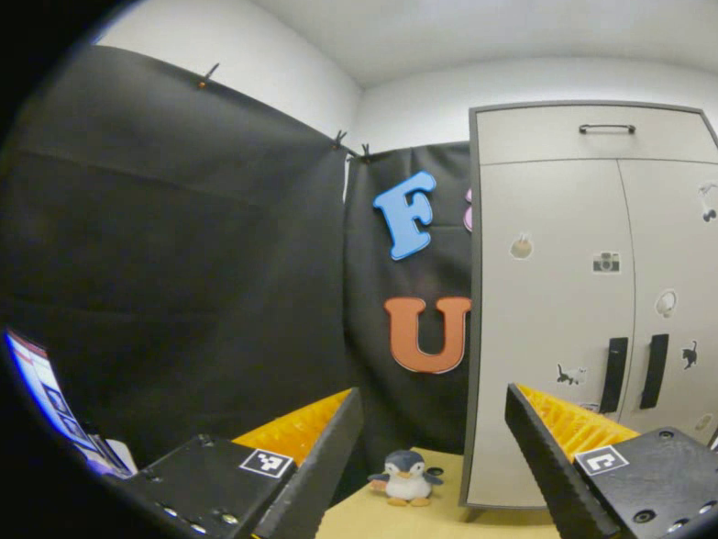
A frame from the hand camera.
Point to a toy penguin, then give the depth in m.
<406, 478>, 0.541 m

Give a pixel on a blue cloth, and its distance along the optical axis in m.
not in frame

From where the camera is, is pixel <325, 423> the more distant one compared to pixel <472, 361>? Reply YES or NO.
NO

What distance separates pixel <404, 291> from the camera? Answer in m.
1.003

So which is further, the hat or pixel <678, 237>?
can't see any hat

